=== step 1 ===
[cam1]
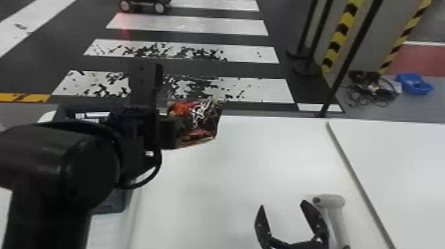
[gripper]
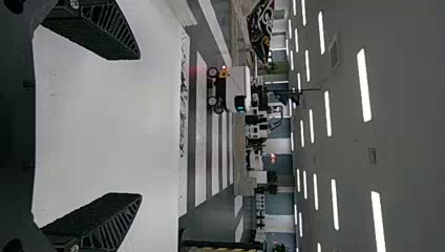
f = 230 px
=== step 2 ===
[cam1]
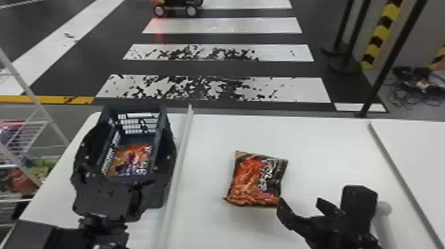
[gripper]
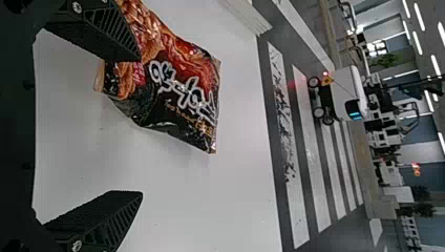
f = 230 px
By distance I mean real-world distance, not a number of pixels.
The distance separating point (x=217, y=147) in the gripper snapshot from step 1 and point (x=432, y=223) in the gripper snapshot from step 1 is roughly 3.23 meters.
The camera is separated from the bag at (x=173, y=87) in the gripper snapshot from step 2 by 0.30 meters.
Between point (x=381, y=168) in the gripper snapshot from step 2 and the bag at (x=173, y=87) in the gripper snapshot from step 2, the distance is 9.14 meters.
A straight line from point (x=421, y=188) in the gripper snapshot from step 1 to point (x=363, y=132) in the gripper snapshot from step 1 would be 1.63 meters long.
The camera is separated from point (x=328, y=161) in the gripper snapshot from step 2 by 3.66 meters.
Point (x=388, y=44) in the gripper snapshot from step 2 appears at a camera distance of 11.12 meters.
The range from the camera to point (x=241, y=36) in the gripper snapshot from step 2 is 0.56 meters.
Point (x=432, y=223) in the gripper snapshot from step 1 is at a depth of 2.42 meters.
